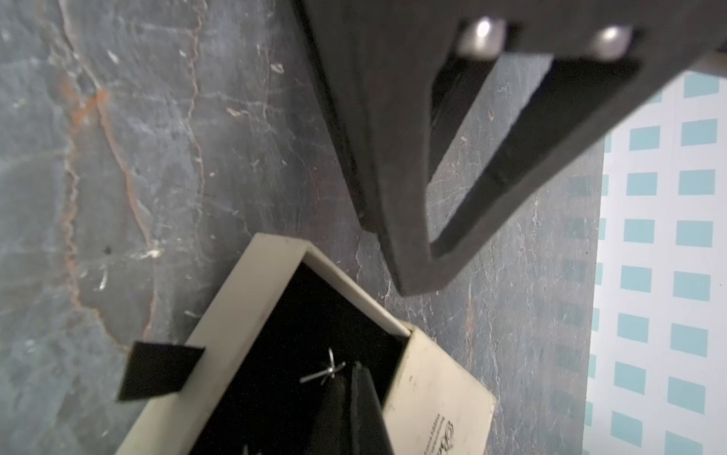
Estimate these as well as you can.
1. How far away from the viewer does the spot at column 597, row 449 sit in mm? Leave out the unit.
451
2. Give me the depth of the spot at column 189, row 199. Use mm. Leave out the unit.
90
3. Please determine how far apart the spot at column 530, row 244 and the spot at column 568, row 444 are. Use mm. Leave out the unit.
263
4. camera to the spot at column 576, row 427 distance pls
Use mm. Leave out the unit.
408
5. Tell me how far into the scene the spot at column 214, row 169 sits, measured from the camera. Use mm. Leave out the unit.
94
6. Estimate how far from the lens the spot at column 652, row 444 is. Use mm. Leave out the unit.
420
